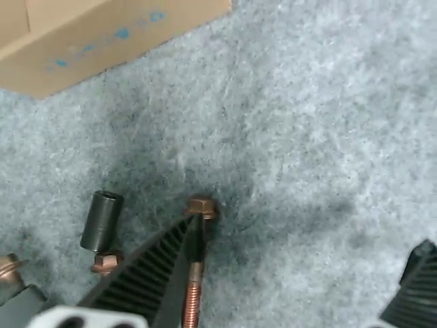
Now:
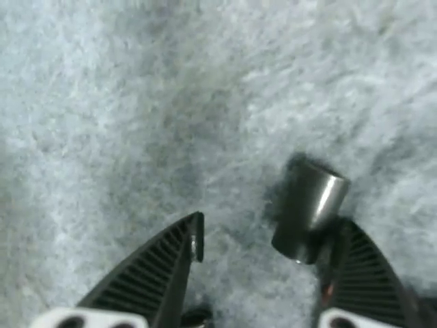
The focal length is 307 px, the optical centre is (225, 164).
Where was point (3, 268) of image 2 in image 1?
out of view
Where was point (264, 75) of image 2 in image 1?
[63, 149]
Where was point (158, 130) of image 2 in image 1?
[14, 193]
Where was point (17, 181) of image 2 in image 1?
out of view
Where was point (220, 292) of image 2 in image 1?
[58, 287]
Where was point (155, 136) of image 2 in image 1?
[13, 197]
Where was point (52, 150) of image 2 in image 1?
out of view
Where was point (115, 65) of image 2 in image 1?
out of view
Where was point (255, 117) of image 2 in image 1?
[61, 174]
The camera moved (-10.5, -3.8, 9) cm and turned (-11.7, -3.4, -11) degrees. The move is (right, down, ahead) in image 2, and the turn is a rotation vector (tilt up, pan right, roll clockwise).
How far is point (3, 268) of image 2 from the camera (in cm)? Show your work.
Same point in image 1: out of view, so can't triangulate
Depth by eye: about 18.5 cm
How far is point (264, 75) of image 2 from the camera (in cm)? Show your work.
Same point in image 1: (63, 149)
Lens distortion: small
Without the rotation = (63, 149) rotated by (11.7, 3.4, 11) degrees = (91, 57)
Disparity in x = 91 - 264 = -173 px
Pixels from centre = 91 - 225 = -134 px
Depth = (focal length * move right - pixels from centre * move ahead) / disparity = (307 * (-10.5) - (-134) * 9) / (-173) = (-3223.5 - (-1206)) / (-173) = -2017.5 / (-173) = 11.7 cm
